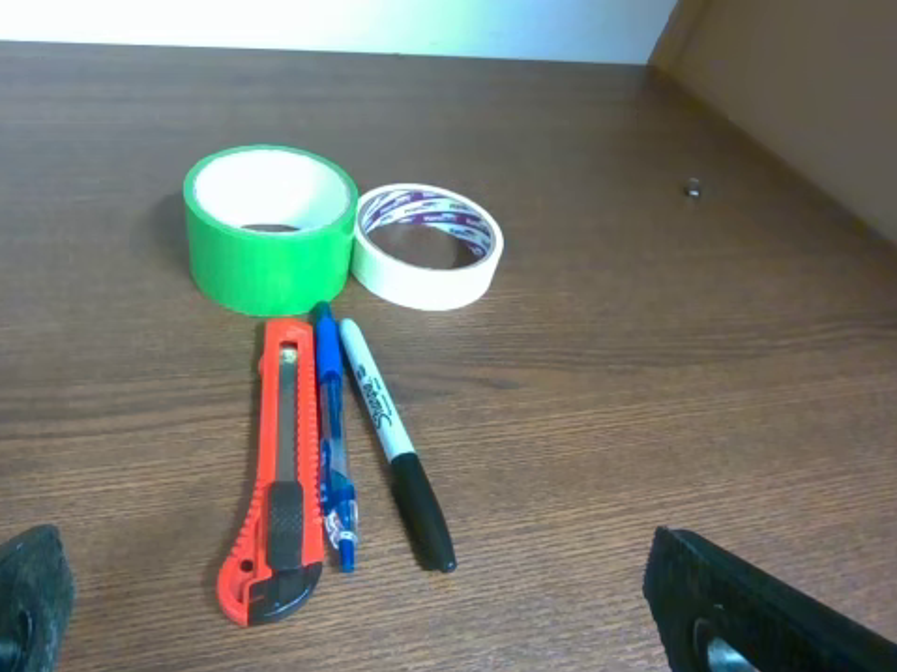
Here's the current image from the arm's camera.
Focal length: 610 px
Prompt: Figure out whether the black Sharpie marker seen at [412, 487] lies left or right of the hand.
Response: right

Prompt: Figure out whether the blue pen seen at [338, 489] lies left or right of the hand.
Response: left

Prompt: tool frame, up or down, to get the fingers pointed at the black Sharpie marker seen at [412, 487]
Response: down

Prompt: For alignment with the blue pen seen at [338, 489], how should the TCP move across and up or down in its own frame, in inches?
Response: 0.4 inches left; 3.4 inches down

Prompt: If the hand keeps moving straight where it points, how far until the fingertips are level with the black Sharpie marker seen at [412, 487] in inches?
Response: about 5.0 inches

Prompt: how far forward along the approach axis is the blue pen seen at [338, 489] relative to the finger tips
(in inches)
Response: about 4.8 inches

